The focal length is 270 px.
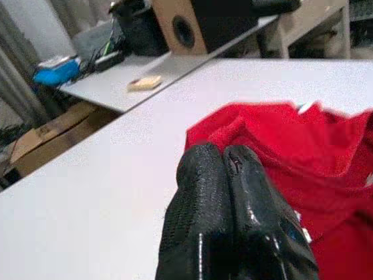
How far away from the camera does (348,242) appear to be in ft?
0.681

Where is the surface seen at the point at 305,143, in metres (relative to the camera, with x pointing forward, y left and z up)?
(0.190, -0.085, -0.003)

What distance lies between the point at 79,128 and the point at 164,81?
59.4 cm

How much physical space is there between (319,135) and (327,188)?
1.82 inches

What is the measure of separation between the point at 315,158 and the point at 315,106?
0.059 meters

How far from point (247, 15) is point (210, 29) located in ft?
0.528

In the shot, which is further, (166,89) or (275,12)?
(275,12)

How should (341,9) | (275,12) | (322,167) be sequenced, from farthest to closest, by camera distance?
(341,9) > (275,12) > (322,167)

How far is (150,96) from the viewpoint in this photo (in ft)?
2.425

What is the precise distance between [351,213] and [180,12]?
787mm

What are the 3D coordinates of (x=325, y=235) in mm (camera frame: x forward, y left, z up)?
(212, -110, -76)

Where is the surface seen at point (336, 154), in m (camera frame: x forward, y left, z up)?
(0.198, -0.112, -0.011)

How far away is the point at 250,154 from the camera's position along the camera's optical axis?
8.1 cm

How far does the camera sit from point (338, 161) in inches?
7.48

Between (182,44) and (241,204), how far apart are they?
0.918 meters

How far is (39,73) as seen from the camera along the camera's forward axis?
4.211 feet

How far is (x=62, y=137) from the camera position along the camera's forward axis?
1.176m

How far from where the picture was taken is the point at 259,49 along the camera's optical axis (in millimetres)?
1017

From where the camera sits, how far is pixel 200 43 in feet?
2.768

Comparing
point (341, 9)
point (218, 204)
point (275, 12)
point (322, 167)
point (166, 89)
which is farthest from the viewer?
point (341, 9)

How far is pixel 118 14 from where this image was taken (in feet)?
3.758

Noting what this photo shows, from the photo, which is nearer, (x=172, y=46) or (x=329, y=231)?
(x=329, y=231)

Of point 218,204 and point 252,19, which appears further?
point 252,19
